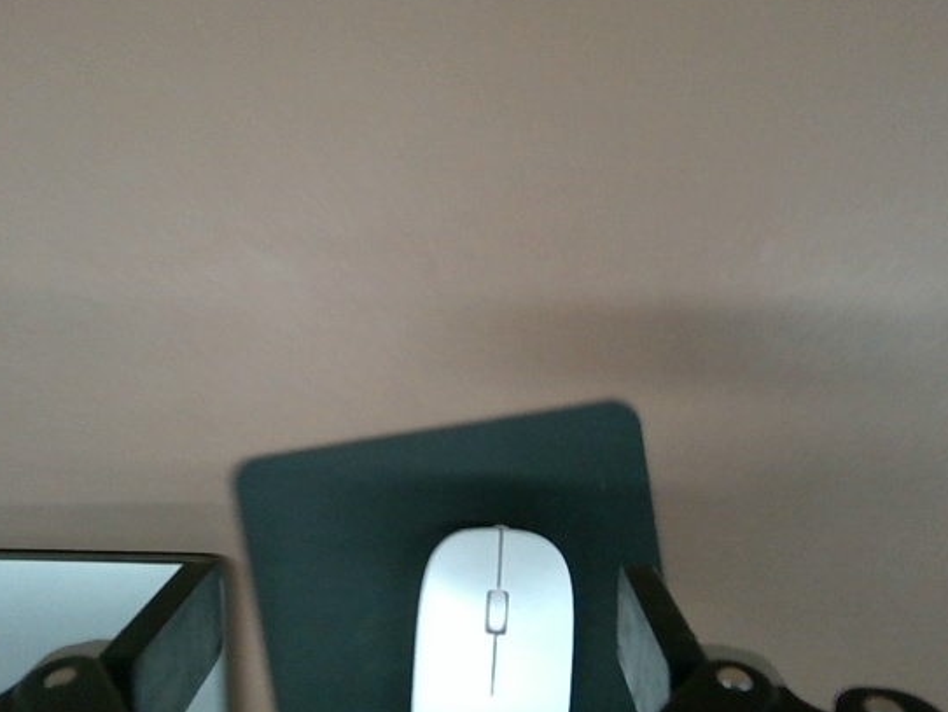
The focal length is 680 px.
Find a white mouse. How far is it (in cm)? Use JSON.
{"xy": [494, 644], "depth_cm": 24.6}
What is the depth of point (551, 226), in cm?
25.2
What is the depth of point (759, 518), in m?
0.26
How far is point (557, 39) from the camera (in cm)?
24.9
